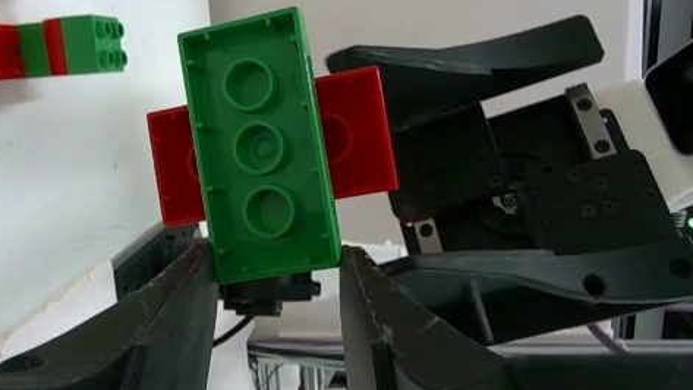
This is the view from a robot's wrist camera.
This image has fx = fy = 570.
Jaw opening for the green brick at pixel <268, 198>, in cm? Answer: 3.2 centimeters.
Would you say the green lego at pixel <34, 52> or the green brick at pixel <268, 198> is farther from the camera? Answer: The green lego.
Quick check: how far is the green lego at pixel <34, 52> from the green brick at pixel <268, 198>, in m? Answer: 0.250 meters.
